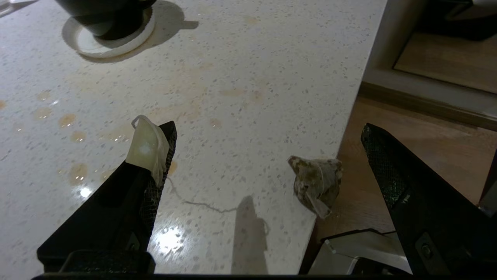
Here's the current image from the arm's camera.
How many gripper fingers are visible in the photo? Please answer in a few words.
Two gripper fingers
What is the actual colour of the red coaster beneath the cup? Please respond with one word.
White
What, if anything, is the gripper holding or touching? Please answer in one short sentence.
A pale, yellowish piece of material rests against the left finger, but nothing is clamped between the two fingers.
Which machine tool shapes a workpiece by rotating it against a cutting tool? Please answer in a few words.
A lathe
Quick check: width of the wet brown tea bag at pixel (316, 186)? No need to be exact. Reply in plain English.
The wet brown tea bag at pixel (316, 186) is approximately 0.03 m in width.
